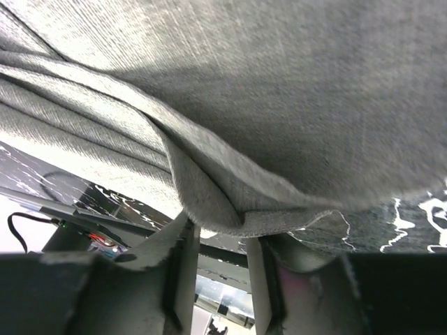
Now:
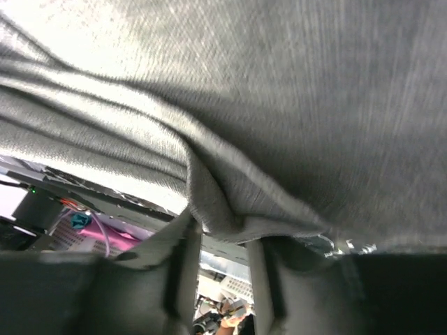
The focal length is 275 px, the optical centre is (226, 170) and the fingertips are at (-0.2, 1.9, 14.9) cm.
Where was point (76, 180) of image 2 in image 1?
[105, 209]
